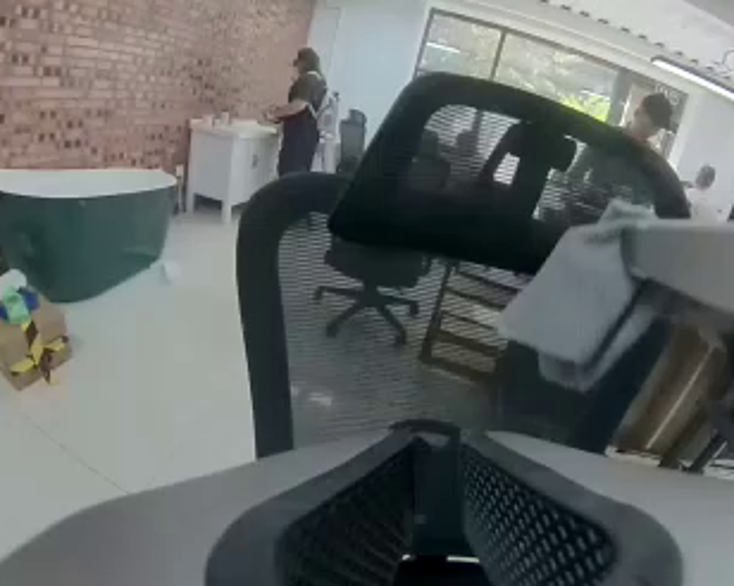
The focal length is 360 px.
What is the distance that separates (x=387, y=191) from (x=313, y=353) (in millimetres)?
195

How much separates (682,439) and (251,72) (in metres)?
4.19

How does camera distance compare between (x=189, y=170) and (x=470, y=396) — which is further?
(x=189, y=170)

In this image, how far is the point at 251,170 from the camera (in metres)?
3.00

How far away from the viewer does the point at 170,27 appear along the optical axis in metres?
2.07

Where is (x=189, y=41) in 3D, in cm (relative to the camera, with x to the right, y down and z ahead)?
(-145.3, -184.8, 230.4)

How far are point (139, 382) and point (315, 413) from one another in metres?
1.34

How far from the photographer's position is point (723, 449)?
1.05 meters

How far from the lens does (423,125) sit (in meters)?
0.25

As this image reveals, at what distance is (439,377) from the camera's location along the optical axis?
38.8 centimetres

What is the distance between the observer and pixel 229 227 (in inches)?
115.03

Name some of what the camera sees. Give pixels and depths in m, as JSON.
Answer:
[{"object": "cloth", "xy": [596, 291], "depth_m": 0.135}]

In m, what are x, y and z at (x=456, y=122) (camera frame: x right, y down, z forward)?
(0.067, -0.134, 0.255)

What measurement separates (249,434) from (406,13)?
4302 mm

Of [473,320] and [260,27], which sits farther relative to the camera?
[260,27]

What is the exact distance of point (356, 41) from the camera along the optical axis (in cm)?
361.2

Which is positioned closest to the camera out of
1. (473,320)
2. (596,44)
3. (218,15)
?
(473,320)

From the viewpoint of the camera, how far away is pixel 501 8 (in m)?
2.91
